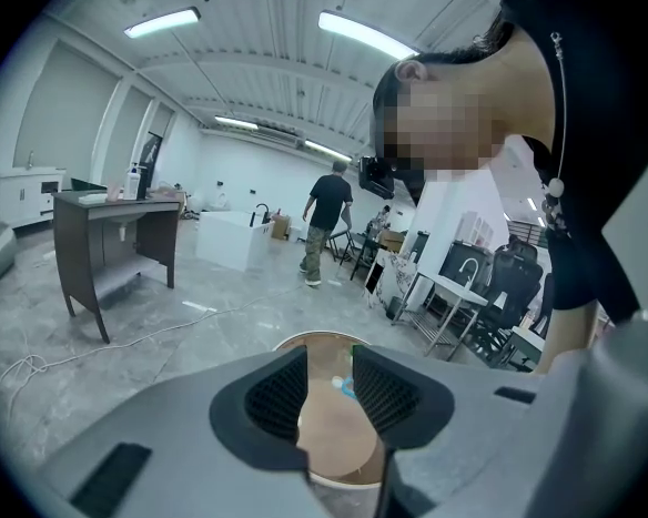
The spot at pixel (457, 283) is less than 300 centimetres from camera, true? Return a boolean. True
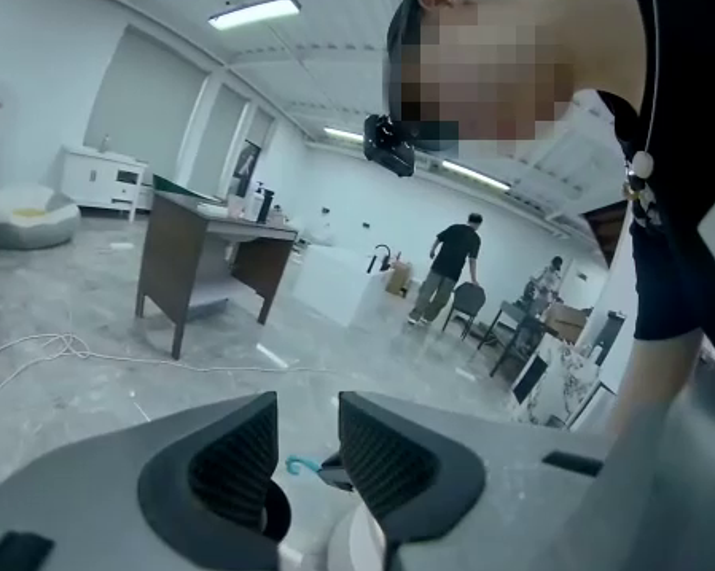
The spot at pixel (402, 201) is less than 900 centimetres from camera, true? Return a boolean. True
